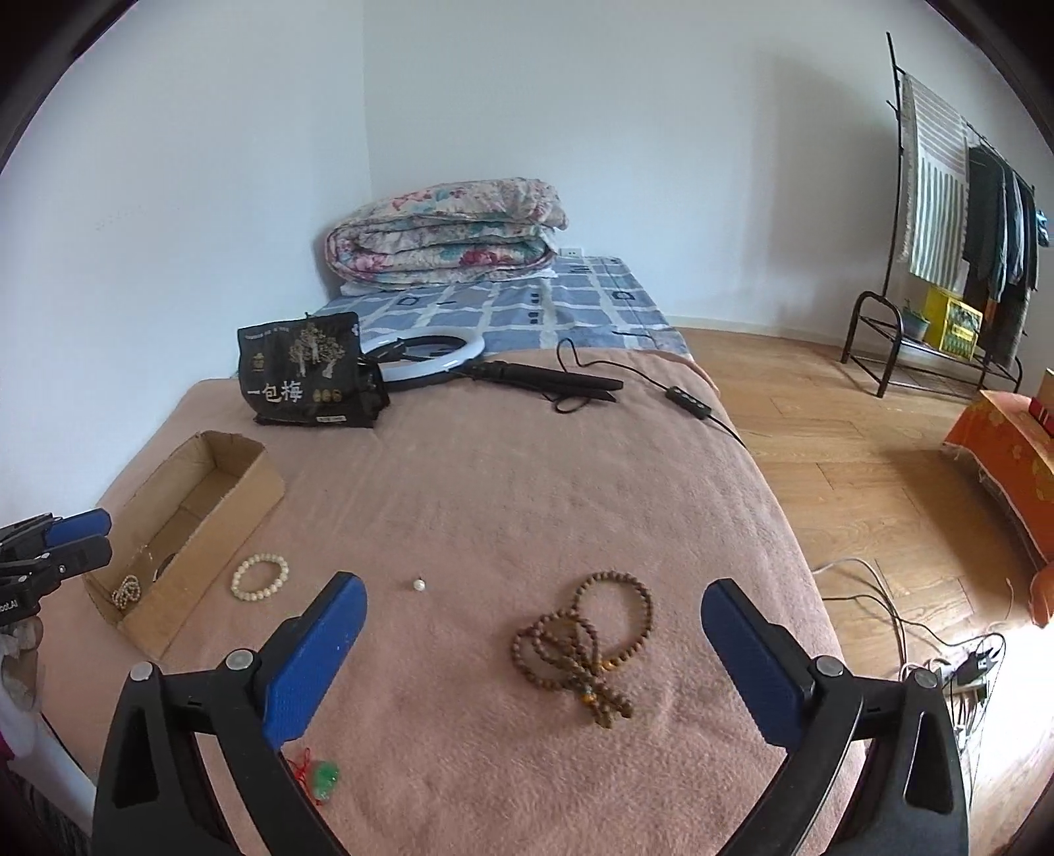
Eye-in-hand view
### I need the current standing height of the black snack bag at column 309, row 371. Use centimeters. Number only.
13.6

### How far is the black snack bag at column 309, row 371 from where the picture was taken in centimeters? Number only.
48.0

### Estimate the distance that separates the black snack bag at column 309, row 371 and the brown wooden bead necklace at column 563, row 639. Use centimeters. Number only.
45.5

